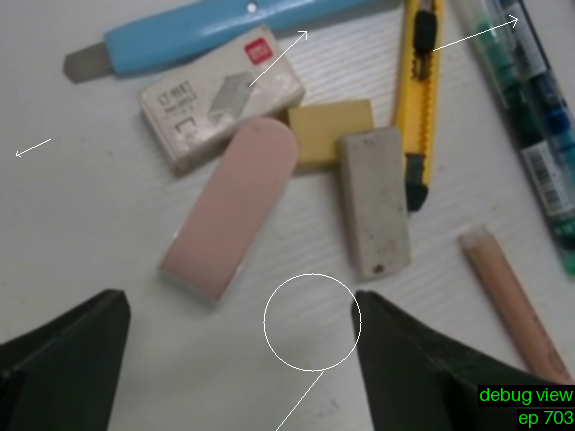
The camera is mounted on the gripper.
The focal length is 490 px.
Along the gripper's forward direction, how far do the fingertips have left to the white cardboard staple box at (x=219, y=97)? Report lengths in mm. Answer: About 74mm.
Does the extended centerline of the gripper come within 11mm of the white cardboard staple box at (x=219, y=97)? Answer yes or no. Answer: No.
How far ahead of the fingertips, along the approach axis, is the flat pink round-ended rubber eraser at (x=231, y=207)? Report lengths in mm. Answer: About 31mm.
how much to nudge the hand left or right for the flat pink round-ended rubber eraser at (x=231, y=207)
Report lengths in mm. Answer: Left by 3mm.
